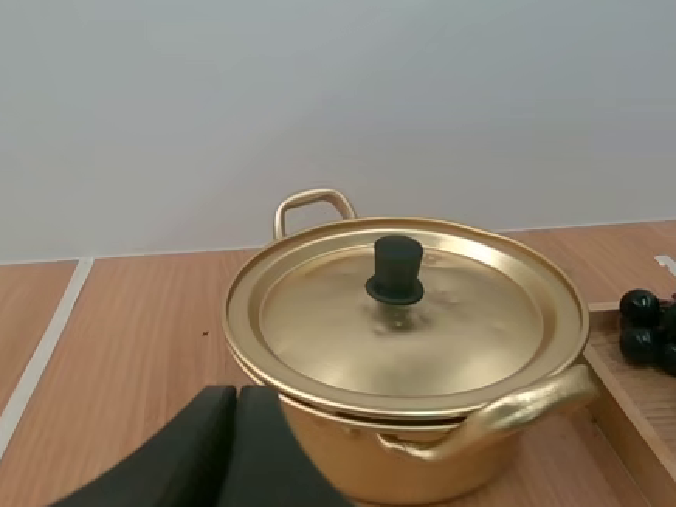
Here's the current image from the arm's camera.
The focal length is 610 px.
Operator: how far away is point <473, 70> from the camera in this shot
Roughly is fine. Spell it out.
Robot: forty-four centimetres
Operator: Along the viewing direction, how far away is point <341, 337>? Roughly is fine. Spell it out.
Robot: twenty-seven centimetres
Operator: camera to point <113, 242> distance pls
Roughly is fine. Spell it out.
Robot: forty-eight centimetres
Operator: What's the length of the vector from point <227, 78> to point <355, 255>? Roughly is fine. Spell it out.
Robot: eighteen centimetres
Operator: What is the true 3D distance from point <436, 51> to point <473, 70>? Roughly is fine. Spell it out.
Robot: three centimetres
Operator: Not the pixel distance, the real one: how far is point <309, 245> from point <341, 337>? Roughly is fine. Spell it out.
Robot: nine centimetres
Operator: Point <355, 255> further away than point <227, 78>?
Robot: nope
